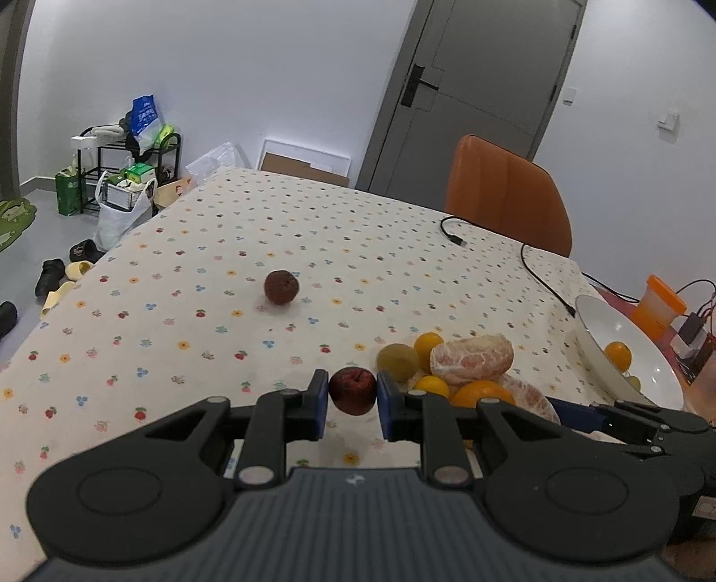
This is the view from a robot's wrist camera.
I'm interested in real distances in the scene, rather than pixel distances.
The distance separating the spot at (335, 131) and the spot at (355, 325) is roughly 1.54 m.
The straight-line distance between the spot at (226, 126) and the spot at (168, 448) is 1.80 m.
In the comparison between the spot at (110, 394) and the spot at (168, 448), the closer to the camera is the spot at (168, 448).
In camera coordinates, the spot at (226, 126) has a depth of 1.47 m.
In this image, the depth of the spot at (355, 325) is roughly 0.25 m.
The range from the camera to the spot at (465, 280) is 0.37 m.
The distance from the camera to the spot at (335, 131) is 1.53 m.
